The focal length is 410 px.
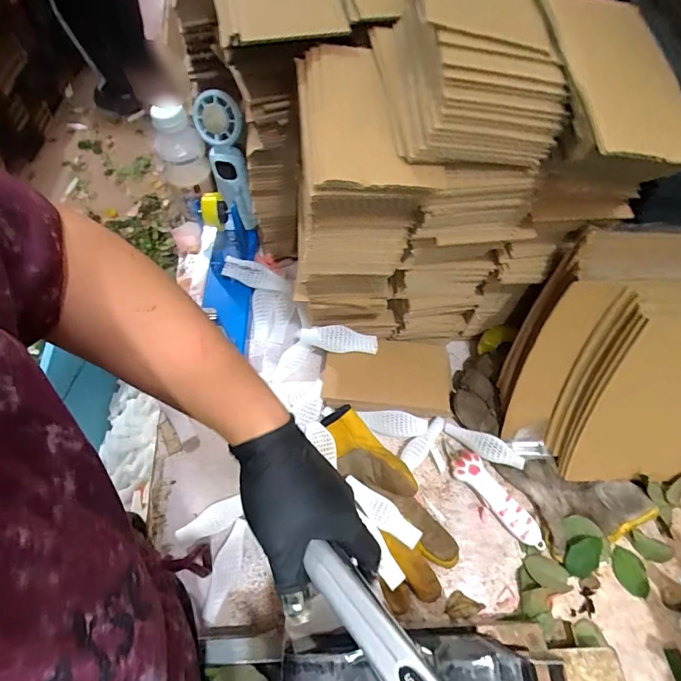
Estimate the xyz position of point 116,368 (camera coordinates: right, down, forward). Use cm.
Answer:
(-15.5, 1.9, 28.6)

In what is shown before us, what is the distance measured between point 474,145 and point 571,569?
0.415m

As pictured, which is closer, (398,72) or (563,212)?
(398,72)

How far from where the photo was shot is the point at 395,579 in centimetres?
38.3

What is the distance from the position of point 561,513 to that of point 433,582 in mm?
157

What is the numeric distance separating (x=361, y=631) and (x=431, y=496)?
23.5cm

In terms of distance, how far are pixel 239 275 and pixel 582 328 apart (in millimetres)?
395

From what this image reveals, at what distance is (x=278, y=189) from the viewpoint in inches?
19.68

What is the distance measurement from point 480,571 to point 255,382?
0.323m

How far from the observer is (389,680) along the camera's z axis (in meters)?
0.225

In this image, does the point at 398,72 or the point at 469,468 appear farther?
the point at 469,468

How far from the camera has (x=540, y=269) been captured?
0.388 m

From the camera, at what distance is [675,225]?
32.9cm

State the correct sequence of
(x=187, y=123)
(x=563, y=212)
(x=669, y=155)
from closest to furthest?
(x=669, y=155)
(x=563, y=212)
(x=187, y=123)

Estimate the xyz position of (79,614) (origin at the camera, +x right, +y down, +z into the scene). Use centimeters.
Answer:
(-9.5, 10.0, 15.1)

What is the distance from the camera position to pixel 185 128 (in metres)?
0.541

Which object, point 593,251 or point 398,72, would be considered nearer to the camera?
point 398,72

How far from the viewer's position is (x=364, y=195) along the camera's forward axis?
0.268 m

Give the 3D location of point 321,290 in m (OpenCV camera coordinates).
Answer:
(-0.019, -0.051, 0.419)

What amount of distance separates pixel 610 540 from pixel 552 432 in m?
0.119

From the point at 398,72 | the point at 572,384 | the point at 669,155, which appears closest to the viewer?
the point at 669,155

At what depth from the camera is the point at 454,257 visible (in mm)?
387

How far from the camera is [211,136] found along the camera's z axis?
1.763ft
